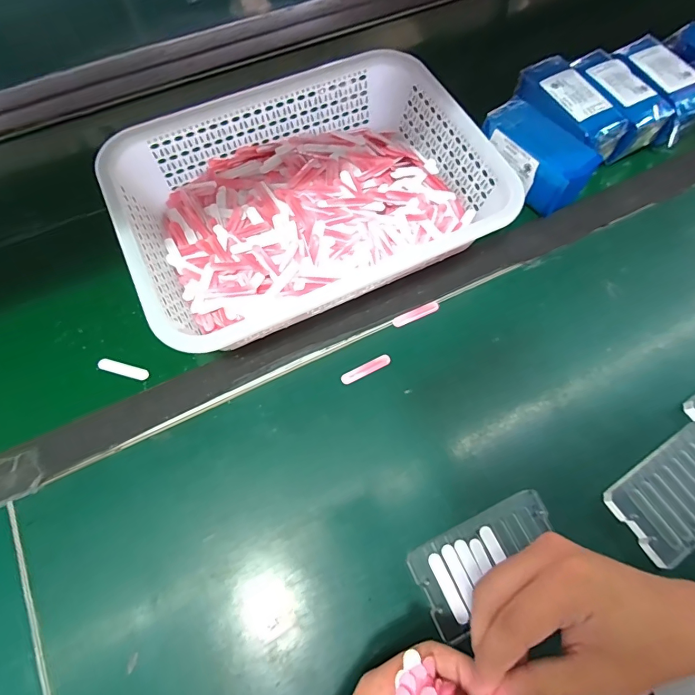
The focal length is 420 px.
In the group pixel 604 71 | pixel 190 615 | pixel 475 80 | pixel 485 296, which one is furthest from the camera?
pixel 475 80

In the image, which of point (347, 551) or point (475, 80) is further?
point (475, 80)

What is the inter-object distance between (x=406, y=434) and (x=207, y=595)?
0.683ft

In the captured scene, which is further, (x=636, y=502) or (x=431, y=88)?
(x=431, y=88)

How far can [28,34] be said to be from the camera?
1501 mm

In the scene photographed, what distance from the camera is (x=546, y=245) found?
465 mm

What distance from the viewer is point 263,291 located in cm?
43.5

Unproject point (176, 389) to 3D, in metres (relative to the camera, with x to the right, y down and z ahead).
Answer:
(-0.162, 0.040, 0.401)

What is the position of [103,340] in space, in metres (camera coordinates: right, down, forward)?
(-0.246, -0.007, 0.426)

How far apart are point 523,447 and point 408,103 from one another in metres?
0.399

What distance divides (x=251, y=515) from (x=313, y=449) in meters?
0.075

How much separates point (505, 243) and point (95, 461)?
18.05 inches

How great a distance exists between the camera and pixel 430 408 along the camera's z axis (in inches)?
15.64

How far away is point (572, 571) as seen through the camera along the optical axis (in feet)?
0.773

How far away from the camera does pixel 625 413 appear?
0.395m

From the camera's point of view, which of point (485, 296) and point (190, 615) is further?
point (485, 296)

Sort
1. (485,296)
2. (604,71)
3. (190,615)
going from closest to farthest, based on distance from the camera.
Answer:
1. (190,615)
2. (485,296)
3. (604,71)

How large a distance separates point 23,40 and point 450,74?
150.8cm

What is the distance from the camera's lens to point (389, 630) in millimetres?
329

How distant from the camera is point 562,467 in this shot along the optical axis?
1.234ft

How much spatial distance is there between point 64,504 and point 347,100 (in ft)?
1.660

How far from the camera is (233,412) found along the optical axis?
15.37 inches

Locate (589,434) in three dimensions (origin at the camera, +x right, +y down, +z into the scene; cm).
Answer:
(22.1, 8.0, 38.6)
